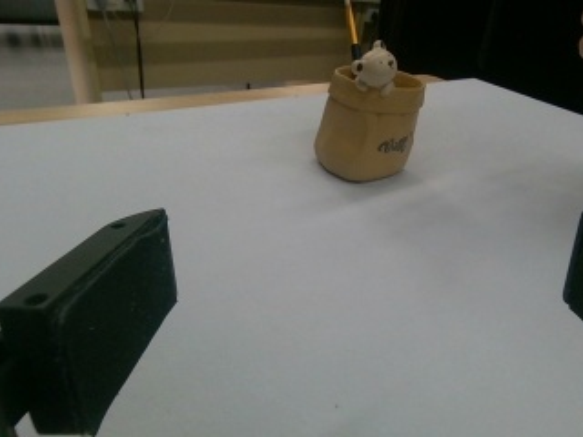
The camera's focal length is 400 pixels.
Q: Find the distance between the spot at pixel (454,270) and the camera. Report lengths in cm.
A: 23.7 cm
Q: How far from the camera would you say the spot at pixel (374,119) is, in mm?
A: 292 mm
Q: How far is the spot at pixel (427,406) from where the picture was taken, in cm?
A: 16.2 cm
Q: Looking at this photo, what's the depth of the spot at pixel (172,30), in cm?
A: 149.3 cm
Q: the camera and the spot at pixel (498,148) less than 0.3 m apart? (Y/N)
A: N
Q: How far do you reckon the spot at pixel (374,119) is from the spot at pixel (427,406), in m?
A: 0.202 m
